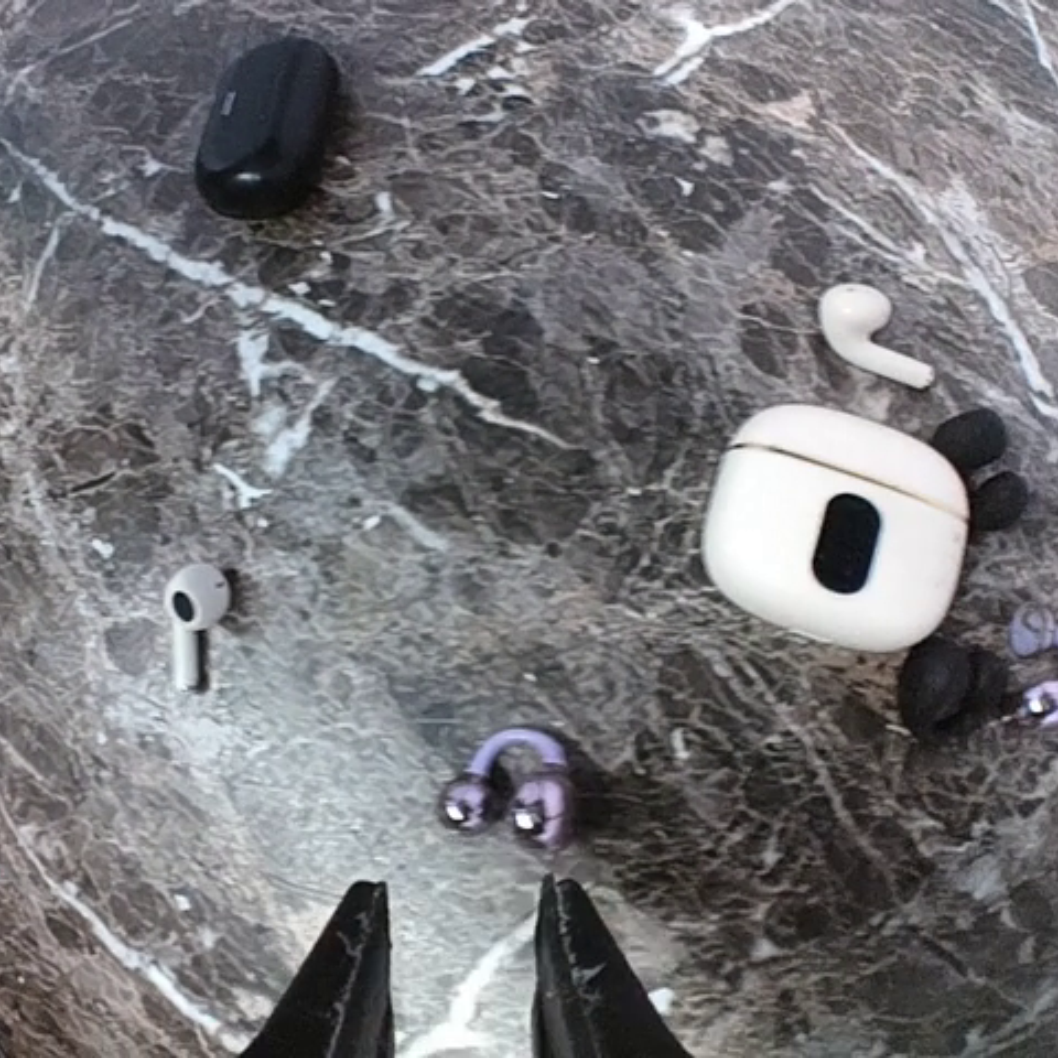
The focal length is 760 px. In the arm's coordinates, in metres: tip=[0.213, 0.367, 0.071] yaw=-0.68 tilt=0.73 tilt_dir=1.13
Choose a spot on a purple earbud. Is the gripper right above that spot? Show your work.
Purple earbud: pixel (541, 805)
Spot straight below the gripper: (521, 849)
Error right in the image ≈ 0.005 m
Error up in the image ≈ 0.010 m
Image right, in the arm's axes = (cos(yaw), sin(yaw)) = (cos(-0.68), sin(-0.68)) = (0.778, -0.629)
Image up, in the arm's axes = (-sin(yaw), cos(yaw)) = (0.629, 0.778)
Move = error right × image right + error up × image up = 0.005 × (0.778, -0.629) + 0.010 × (0.629, 0.778) = (0.010, 0.005) m
Target = tip + move = (0.213, 0.367) + (0.010, 0.005) = (0.223, 0.372) m
Length of the move = √(0.010² + 0.005²) = 0.011 m
Lined up (within 0.02 m)? 0.011 < 0.02, so yes
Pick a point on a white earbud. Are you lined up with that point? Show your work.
White earbud: pixel (856, 309)
Spot straight below the gripper: (521, 849)
Error right in the image ≈ 0.081 m
Error up in the image ≈ 0.112 m
Image right, in the arm's axes = (cos(yaw), sin(yaw)) = (cos(-0.68), sin(-0.68)) = (0.778, -0.629)
Image up, in the arm's axes = (-sin(yaw), cos(yaw)) = (0.629, 0.778)
Move = error right × image right + error up × image up = 0.081 × (0.778, -0.629) + 0.112 × (0.629, 0.778) = (0.133, 0.036) m
Target = tip + move = (0.213, 0.367) + (0.133, 0.036) = (0.346, 0.403) m
Length of the move = √(0.133² + 0.036²) = 0.138 m
Lined up (within 0.02 m)? 0.138 ≥ 0.02, so no
